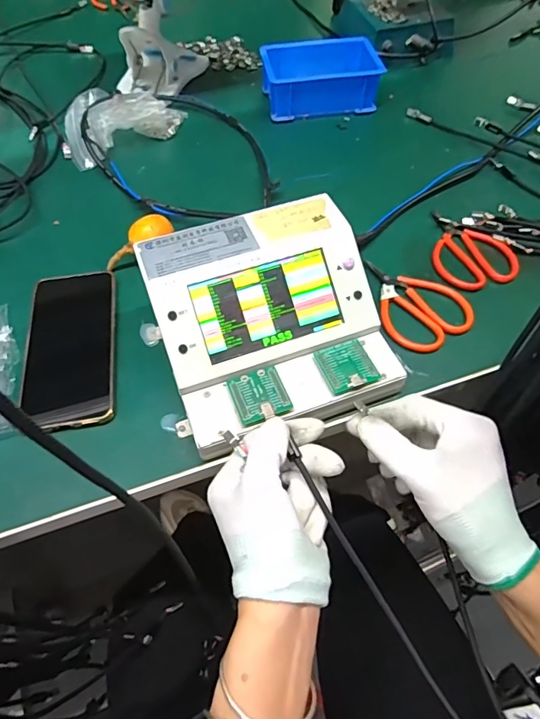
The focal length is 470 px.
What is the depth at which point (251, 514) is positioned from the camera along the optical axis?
10.97 inches

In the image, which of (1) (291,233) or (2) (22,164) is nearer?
(1) (291,233)

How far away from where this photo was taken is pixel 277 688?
0.845ft

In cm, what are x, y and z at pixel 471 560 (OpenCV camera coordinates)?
(12.9, 12.9, 30.4)

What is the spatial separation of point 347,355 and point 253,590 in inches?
7.14

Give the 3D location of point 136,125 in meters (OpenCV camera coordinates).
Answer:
(-0.166, -0.291, 0.573)

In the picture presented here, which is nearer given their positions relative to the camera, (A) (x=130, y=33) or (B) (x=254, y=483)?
(B) (x=254, y=483)

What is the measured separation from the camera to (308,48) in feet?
1.959

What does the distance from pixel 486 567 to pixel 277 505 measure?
0.141 meters

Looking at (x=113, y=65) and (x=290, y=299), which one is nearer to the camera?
(x=290, y=299)

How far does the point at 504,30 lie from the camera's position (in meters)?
0.728

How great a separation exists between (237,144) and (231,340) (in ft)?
1.075

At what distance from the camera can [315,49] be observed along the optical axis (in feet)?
1.969

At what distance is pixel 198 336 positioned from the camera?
35.2 centimetres

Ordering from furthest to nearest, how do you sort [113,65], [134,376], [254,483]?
[113,65] > [134,376] > [254,483]

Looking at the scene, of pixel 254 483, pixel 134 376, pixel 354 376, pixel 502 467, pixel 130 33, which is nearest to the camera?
pixel 254 483

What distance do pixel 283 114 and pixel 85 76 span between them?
1.036 feet

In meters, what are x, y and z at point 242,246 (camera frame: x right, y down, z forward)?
(-0.022, -0.089, 0.363)

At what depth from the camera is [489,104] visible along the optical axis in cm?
63.2

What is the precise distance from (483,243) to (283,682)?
1.358 feet

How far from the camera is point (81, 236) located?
0.503m

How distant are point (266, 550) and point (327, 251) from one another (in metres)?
0.226

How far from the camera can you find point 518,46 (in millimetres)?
709
